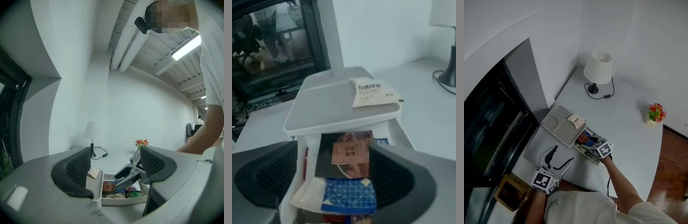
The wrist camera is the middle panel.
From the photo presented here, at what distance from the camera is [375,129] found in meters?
0.192

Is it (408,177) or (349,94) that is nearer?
(408,177)

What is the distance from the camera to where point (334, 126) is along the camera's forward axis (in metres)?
0.167

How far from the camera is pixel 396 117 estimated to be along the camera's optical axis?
0.172 m

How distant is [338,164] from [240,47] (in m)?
0.965

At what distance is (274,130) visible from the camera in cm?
29.1

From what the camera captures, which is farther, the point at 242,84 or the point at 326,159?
the point at 242,84

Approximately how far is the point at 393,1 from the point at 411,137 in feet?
1.800

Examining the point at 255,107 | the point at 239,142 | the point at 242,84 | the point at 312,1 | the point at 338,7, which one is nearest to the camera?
the point at 239,142

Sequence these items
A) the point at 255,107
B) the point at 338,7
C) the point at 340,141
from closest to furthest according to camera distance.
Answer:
the point at 340,141
the point at 338,7
the point at 255,107

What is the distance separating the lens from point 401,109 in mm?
171

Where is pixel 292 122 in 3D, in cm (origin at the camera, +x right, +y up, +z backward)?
(-8.7, -2.0, -18.2)

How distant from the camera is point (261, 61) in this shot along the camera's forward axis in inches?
26.55

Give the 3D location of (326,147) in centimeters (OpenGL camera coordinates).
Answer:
(-2.7, -5.6, -17.5)

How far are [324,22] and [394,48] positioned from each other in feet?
1.295

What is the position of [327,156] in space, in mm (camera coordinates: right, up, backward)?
(-23, -66, -163)

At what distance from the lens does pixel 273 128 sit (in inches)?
11.72

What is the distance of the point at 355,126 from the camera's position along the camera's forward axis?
171 mm

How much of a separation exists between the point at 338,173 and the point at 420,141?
0.579 feet

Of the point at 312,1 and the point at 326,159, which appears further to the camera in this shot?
the point at 312,1

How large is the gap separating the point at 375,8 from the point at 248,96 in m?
1.187

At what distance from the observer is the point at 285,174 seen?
7.7 centimetres

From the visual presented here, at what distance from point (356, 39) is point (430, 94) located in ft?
1.085
